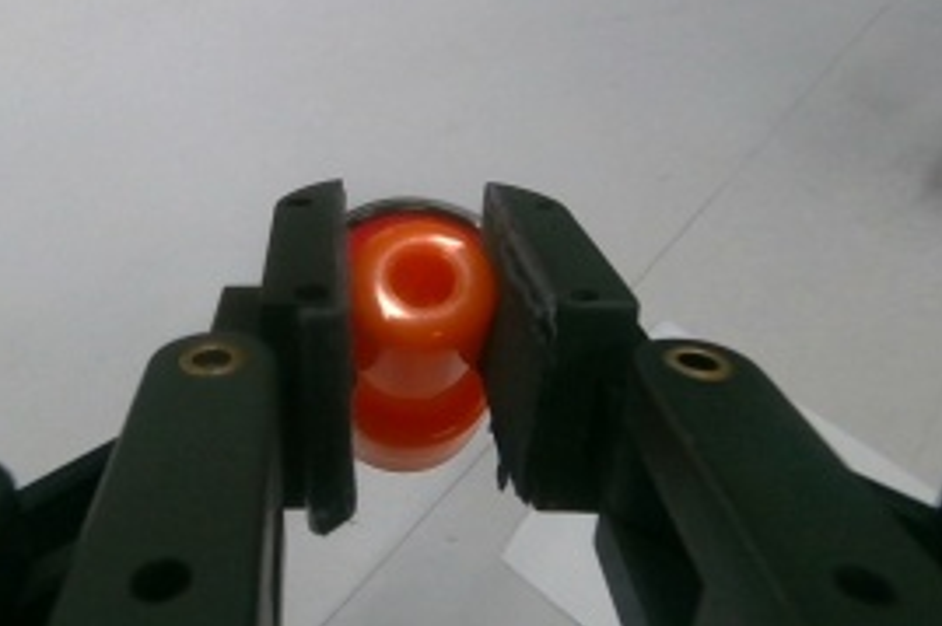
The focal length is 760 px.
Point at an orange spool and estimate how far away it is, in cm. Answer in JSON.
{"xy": [418, 264], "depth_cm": 10.3}
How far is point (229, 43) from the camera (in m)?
0.293
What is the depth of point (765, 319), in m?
0.242
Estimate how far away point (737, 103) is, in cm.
31.7
